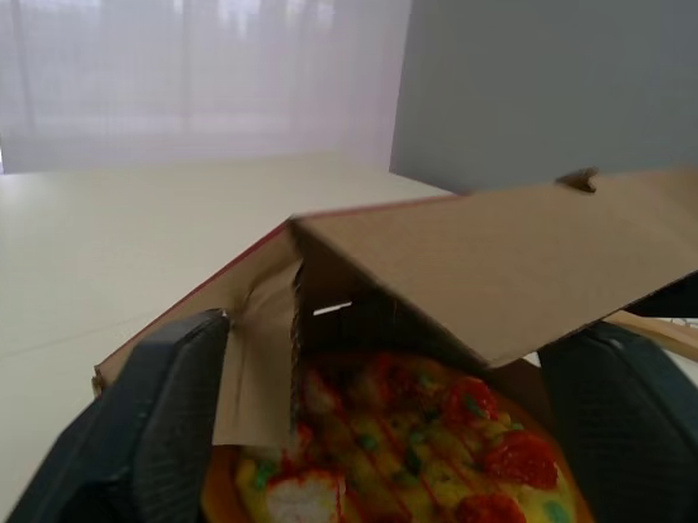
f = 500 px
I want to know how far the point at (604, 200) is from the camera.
Somewhere near 13.2 centimetres.
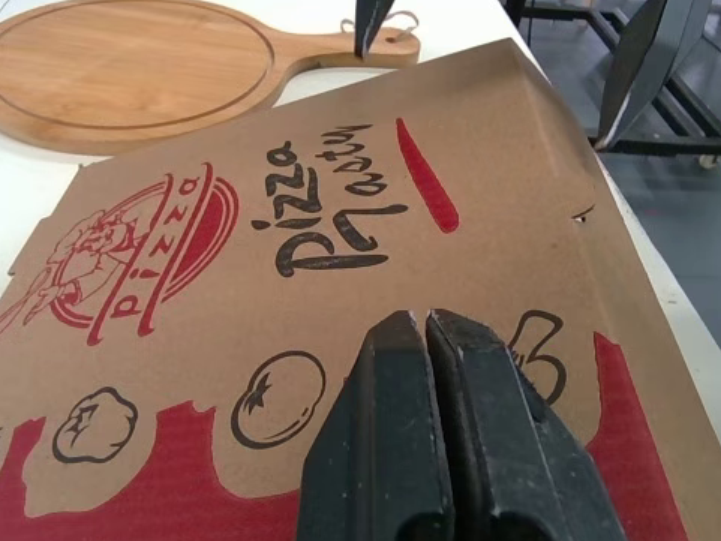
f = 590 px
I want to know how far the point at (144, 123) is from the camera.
Somewhere near 33.2 centimetres.
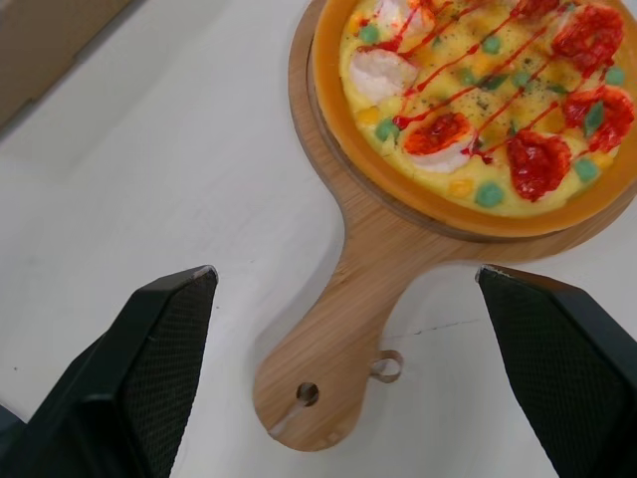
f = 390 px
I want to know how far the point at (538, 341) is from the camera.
Somewhere near 7.7 centimetres.
